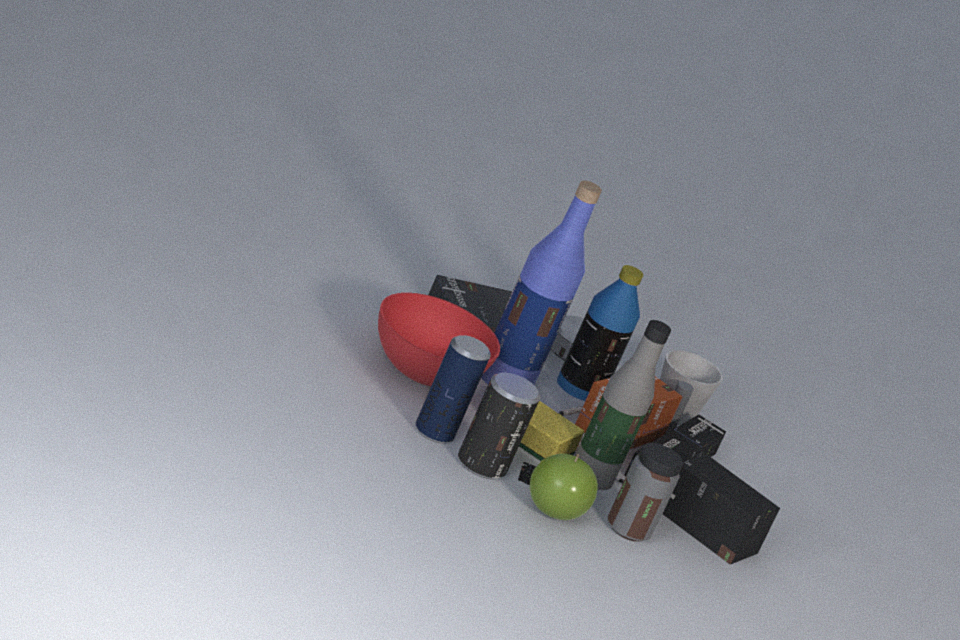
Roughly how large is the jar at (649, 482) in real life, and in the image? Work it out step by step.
True span ≈ 12.5 cm
Edge pixels: (624, 537), (666, 447)
Span in pixels = √((666 - 624)² + (537 - 447)²) = 99 px
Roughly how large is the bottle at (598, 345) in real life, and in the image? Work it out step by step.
True span ≈ 19.4 cm
Edge pixels: (575, 397), (634, 267)
Span in pixels = √((634 - 575)² + (397 - 267)²) = 143 px
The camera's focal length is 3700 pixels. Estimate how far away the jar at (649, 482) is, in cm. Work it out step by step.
Depth = focal length × true span / span in pixels = 3700 × 12.5 / 99 = 467.2 cm
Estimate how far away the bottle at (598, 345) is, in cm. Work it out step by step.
Depth = focal length × true span / span in pixels = 3700 × 19.4 / 143 = 502.0 cm
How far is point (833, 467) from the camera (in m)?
5.008
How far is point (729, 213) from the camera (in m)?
5.627
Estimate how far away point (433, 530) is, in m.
4.452
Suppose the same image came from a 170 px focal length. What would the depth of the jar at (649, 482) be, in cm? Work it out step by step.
Depth = focal length × true span / span in pixels = 170 × 12.5 / 99 = 21.5 cm
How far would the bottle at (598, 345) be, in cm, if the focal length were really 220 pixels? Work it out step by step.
Depth = focal length × true span / span in pixels = 220 × 19.4 / 143 = 29.8 cm
